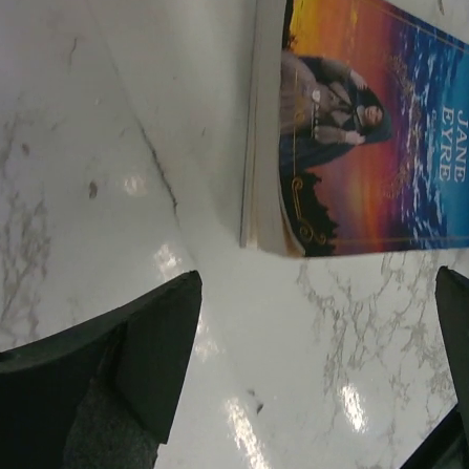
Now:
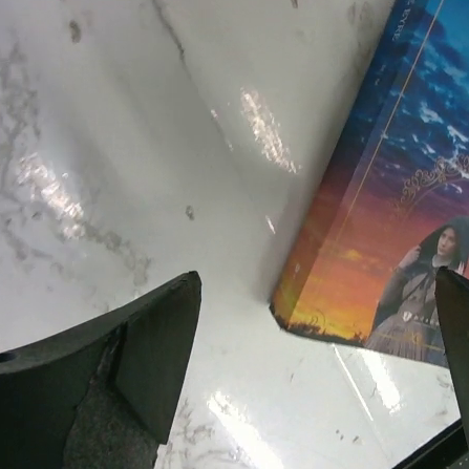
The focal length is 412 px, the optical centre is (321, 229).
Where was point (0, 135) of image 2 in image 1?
[10, 276]
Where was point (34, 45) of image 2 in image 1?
[56, 202]
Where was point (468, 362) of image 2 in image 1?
on the gripper
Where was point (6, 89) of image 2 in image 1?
[25, 237]
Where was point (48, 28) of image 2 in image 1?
[71, 189]
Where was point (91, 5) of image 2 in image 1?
[109, 171]
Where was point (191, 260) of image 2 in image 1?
hidden
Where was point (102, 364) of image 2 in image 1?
on the gripper
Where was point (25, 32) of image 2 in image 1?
[52, 191]
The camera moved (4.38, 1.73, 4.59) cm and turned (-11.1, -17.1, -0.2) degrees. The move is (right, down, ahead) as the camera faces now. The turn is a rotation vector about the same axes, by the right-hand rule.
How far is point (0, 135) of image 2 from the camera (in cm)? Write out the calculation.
In image 1: (10, 276)
Lens distortion: too large to triangulate
Depth ≈ 14.4 cm
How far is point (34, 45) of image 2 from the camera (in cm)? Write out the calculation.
In image 1: (56, 202)
Lens distortion: too large to triangulate
Depth ≈ 14.0 cm
